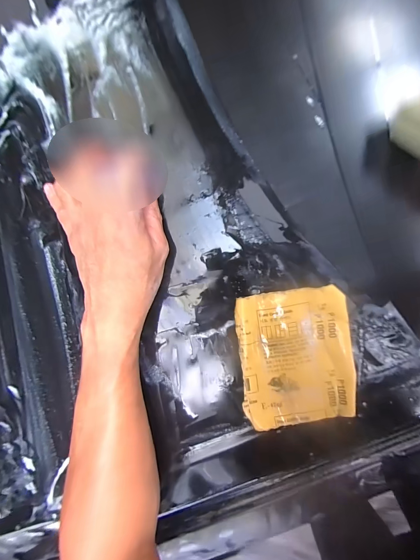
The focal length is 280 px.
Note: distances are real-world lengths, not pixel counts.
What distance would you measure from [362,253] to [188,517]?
1.890ft

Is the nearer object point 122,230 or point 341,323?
point 122,230

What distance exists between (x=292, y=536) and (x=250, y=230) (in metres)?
1.59

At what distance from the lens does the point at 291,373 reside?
289mm

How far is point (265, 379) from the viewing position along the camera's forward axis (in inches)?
11.33

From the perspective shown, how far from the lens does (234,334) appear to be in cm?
28.5

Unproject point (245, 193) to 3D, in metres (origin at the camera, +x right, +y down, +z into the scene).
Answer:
(0.036, -0.088, 0.281)

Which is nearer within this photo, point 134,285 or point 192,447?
point 134,285

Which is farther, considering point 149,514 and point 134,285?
point 149,514

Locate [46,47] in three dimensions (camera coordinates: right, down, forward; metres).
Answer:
(-0.169, -0.241, 0.286)

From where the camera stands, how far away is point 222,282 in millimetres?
284

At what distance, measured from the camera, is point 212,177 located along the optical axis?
280 millimetres

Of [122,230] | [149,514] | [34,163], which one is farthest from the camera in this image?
[34,163]

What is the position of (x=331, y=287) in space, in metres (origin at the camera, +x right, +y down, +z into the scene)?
(0.120, 0.008, 0.273)

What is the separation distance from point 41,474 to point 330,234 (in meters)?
0.66

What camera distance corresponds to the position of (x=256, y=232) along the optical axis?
0.28 m

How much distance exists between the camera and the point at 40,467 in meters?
0.31

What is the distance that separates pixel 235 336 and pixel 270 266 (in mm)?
80

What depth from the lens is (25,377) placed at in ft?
0.99

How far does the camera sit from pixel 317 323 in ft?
0.93

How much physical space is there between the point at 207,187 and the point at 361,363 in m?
0.24

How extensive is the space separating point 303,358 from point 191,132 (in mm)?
258

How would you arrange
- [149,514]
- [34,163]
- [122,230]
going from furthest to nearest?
1. [34,163]
2. [149,514]
3. [122,230]
